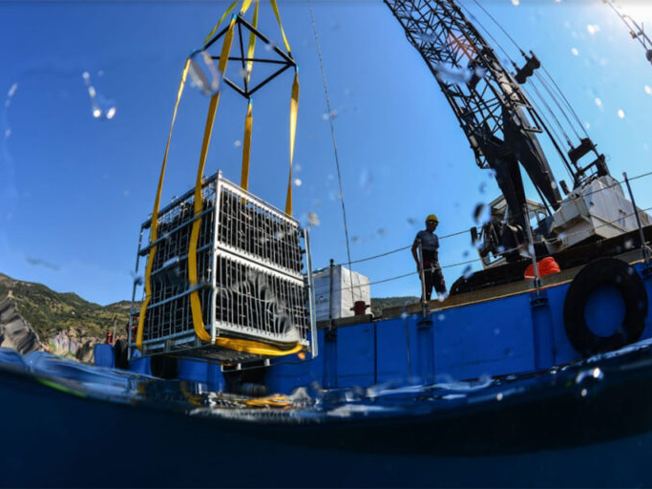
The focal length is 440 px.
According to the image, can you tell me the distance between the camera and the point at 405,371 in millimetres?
7015

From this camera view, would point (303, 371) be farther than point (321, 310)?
No

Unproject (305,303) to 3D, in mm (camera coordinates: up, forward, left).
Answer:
(-868, 6534, 296)

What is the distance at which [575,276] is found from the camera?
20.3 ft

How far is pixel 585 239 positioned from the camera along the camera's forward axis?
1150 centimetres

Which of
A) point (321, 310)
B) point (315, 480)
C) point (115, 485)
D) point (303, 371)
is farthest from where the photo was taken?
point (321, 310)

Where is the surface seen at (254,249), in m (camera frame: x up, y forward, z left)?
(-0.07, 6.01, 0.97)

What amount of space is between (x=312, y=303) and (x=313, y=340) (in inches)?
21.5

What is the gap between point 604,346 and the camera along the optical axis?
18.0 feet

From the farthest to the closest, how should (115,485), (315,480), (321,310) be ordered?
(321,310), (315,480), (115,485)

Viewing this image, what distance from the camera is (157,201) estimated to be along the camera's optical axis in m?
6.45

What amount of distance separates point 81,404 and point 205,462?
168 cm

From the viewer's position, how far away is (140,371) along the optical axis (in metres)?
9.60

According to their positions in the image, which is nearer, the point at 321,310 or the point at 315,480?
the point at 315,480

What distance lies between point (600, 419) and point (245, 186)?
5921 mm

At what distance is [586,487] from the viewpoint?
5.05 metres

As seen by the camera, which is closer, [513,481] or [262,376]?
[513,481]

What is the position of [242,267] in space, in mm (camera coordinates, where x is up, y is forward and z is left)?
(-300, 5695, 1065)

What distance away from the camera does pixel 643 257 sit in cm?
600

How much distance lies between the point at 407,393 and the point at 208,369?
4.48 m

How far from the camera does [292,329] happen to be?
20.0 feet

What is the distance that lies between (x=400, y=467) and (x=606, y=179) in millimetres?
11580

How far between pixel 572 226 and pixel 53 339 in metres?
12.6
